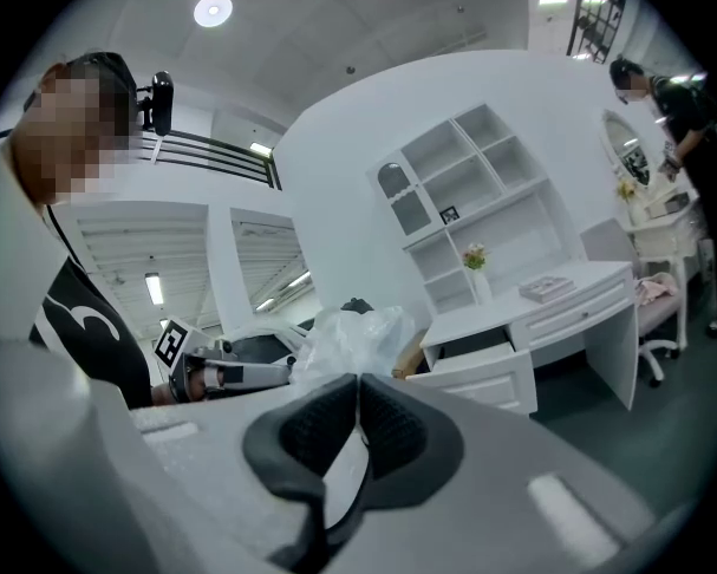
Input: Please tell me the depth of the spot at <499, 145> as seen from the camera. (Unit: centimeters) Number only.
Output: 75.7
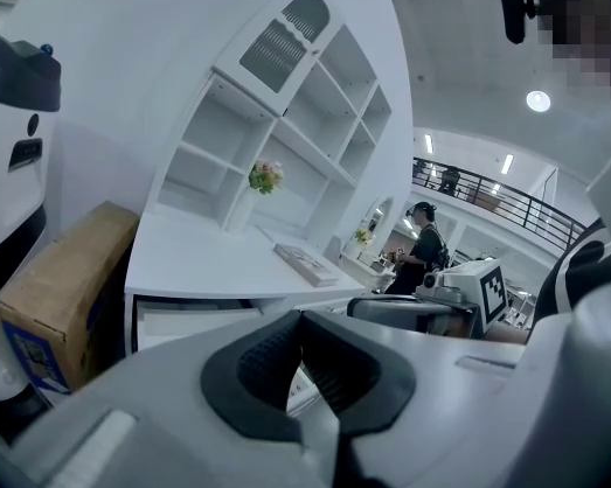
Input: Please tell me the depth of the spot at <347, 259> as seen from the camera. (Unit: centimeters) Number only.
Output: 180.7
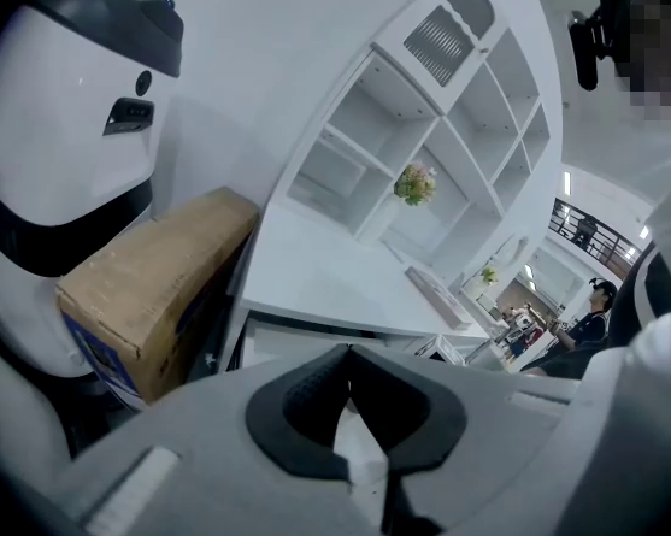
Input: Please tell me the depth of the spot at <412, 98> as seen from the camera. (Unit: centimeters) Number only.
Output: 39.7
